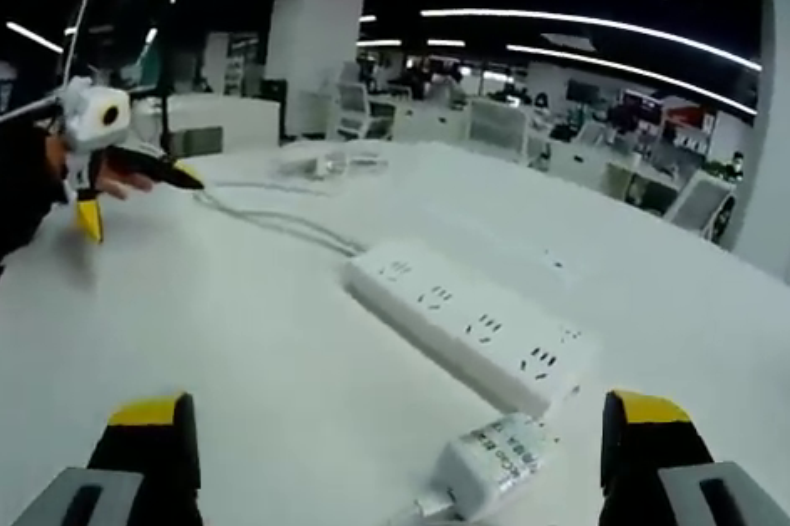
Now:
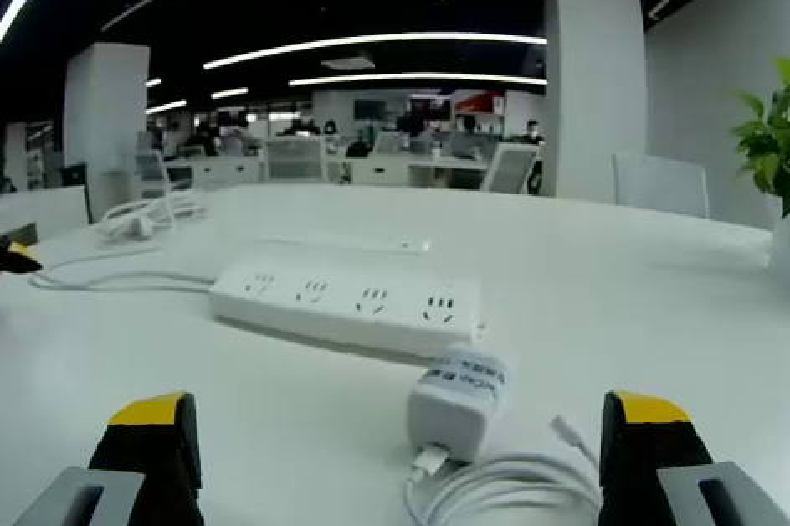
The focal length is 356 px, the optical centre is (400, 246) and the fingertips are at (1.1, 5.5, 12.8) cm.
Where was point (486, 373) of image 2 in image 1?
[522, 457]
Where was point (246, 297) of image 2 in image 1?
[377, 280]
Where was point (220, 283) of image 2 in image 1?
[361, 257]
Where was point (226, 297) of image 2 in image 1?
[360, 272]
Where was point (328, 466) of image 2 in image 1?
[358, 465]
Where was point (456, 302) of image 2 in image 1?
[557, 362]
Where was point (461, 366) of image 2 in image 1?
[506, 440]
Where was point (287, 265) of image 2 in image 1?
[427, 260]
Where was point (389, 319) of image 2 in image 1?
[489, 355]
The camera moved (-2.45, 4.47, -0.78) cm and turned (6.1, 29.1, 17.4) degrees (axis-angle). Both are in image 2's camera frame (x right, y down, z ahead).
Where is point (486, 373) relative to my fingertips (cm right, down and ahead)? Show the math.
In image 1: (522, 457)
Lens distortion: too large to triangulate
Depth by eye ≈ 14.7 cm
Right of the camera ≈ 3.8 cm
Down from the camera ≈ 5.6 cm
Offset = (right, down, depth) − fingertips = (3.8, 5.6, 14.7) − (1.1, 5.5, 12.8) = (2.7, 0.1, 1.9) cm
Between the fingers? no
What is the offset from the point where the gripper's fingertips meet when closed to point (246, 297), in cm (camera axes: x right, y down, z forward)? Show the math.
In image 1: (377, 280)
Lens distortion: small
Corrected for the turn = (377, 280) rotated by (-6.1, -29.1, -17.4) degrees = (193, 366)
Shift in y = 366 − 297 = 69 px
Pixels from centre = 366 − 246 = 120 px
Depth = (focal length × move down − pixels from centre × move ahead) / shift = (356 × 4.47 − 120 × (-0.78)) / 69 = (1591.32 − (-93.6)) / 69 = 1684.92 / 69 = 24.4 cm
Right of the camera ≈ -11.3 cm
Down from the camera ≈ 3.7 cm
Offset = (right, down, depth) − fingertips = (-11.3, 3.7, 24.4) − (1.1, 5.5, 12.8) = (-12.4, -1.8, 11.6) cm
Between the fingers? no
